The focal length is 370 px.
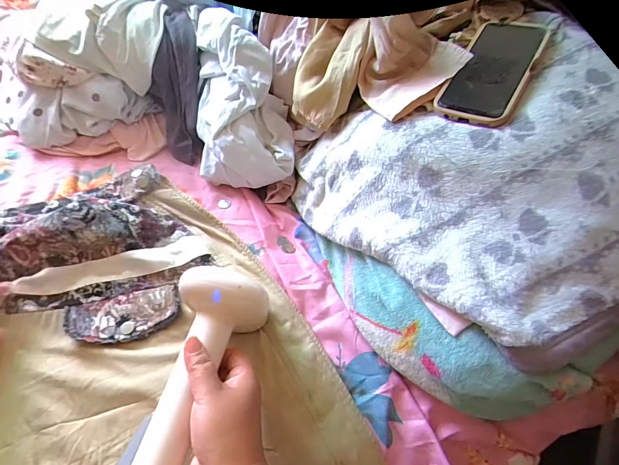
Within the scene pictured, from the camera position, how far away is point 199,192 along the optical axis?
61.0 cm

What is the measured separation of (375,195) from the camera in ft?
1.482

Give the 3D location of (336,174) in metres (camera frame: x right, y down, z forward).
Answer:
(0.038, -0.080, 0.506)

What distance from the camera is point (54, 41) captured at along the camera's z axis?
60.3cm

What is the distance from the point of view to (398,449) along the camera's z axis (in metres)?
0.411

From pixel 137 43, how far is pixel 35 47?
0.164m

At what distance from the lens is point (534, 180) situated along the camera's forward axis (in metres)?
0.382

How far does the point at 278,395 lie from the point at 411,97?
39.0 centimetres

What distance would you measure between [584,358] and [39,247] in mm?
620

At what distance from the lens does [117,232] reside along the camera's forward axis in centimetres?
49.4

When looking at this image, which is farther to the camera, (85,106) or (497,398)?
(85,106)

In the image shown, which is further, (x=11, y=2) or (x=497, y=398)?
(x=11, y=2)

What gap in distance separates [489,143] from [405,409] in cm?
31.4

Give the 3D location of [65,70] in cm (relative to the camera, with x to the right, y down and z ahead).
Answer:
(-40.6, -26.8, 61.1)

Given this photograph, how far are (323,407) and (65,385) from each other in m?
0.283

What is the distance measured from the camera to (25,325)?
0.433 m

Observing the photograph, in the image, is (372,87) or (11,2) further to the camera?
(11,2)

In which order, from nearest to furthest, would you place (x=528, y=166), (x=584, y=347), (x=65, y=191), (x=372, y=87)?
(x=584, y=347), (x=528, y=166), (x=372, y=87), (x=65, y=191)

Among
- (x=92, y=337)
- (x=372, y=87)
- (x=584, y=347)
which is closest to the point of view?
(x=584, y=347)

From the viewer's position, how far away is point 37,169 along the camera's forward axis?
23.93 inches

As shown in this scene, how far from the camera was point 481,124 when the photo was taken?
16.56 inches

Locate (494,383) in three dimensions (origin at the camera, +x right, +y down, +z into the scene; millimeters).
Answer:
(171, 140, 340)

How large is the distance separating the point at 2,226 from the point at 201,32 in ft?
1.419
